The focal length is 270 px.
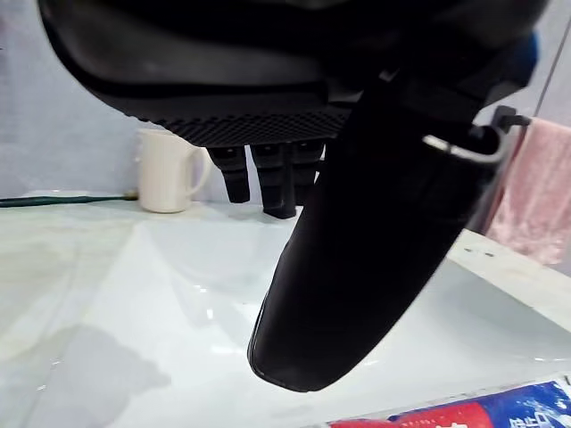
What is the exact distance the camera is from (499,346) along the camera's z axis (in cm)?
32.9

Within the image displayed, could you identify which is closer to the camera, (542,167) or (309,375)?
(309,375)

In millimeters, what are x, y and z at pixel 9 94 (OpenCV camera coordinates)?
(-401, -179, 364)

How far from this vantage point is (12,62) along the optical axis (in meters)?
0.352

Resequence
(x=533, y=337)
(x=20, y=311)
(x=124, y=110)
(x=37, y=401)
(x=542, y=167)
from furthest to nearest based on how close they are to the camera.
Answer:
1. (x=542, y=167)
2. (x=533, y=337)
3. (x=20, y=311)
4. (x=37, y=401)
5. (x=124, y=110)

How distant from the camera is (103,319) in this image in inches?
8.26

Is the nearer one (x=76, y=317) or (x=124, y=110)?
(x=124, y=110)

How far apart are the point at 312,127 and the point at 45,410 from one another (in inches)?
7.66

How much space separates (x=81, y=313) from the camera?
20.8cm

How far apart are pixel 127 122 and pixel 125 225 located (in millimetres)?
167

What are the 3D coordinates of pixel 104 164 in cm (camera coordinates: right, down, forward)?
(-30.7, -9.5, 42.9)

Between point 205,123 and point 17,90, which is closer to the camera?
point 205,123

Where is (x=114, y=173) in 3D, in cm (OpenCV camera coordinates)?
(-29.8, -8.2, 43.7)

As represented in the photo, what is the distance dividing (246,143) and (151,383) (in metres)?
0.200

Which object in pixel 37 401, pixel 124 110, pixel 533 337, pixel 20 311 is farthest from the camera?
pixel 533 337

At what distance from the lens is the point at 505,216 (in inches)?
26.01

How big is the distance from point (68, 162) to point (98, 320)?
1.094 feet

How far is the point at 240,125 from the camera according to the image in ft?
0.225

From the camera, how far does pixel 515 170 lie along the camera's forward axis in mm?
627

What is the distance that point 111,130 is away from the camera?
41.6 centimetres

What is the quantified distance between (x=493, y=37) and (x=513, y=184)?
2.488 ft

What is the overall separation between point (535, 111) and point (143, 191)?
0.856 metres

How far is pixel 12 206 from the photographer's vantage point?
0.361 meters
